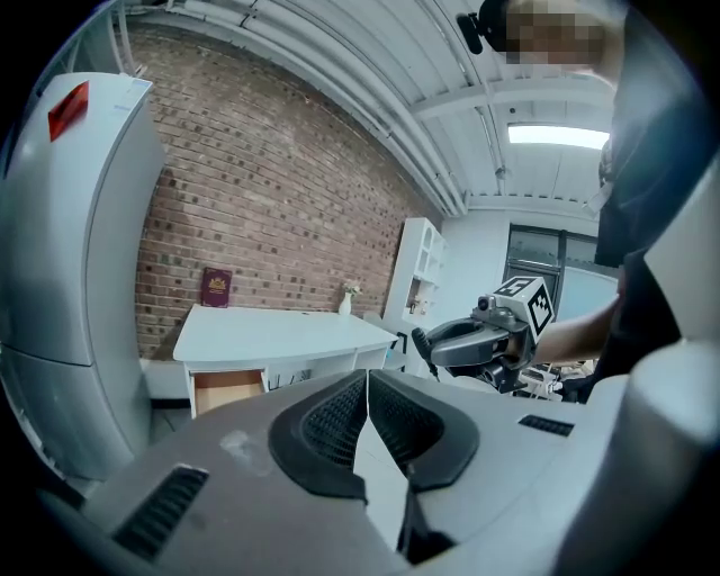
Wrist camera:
Prompt: Which one is deeper in the image, pixel 497,350 or pixel 477,196?
Response: pixel 477,196

Prompt: How much deeper does pixel 466,306 sit in the image than pixel 371,133 (m)?
Response: 1.00

Prompt: Estimate how far from the lens pixel 232,282 is. In m, please.
Response: 0.89

